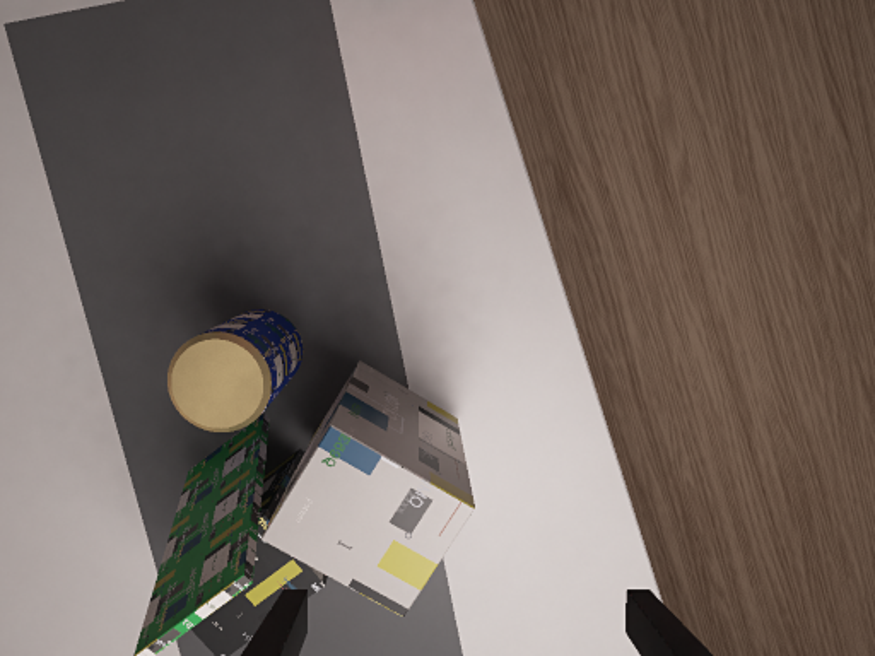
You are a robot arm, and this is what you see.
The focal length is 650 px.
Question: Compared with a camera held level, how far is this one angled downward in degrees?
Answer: 81°

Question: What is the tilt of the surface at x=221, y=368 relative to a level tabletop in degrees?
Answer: 0°

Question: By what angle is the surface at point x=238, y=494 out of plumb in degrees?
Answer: 15°

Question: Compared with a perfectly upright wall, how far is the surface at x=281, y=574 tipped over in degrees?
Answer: 90°

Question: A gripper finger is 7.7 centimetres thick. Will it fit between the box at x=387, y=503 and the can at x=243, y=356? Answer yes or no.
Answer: no

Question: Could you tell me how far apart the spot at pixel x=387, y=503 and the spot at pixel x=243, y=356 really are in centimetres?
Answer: 13.1 centimetres

